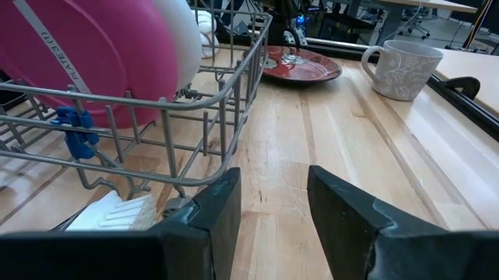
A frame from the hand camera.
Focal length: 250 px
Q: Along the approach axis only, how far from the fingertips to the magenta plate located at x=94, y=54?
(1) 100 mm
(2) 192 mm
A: 1
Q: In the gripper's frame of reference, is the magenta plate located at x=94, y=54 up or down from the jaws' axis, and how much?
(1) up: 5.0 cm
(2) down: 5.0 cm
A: 1
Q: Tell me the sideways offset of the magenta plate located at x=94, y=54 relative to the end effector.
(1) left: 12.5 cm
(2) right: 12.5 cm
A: 1
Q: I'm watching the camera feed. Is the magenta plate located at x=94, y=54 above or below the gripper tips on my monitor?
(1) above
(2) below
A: 1
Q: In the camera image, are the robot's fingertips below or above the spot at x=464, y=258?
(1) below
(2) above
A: 2
